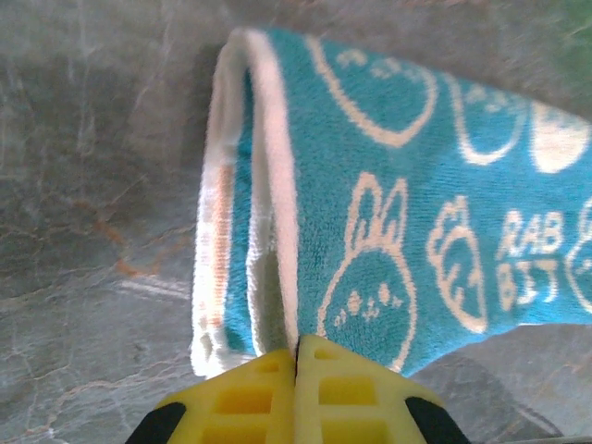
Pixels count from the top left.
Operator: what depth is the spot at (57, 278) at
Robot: 11.1 cm
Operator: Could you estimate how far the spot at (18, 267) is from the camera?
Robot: 10.5 cm
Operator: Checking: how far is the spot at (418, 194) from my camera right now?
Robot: 14.0 cm
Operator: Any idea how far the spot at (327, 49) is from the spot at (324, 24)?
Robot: 1.8 cm
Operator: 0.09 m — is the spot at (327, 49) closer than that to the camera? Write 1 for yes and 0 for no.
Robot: 0
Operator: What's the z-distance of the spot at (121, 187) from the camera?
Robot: 11.2 cm
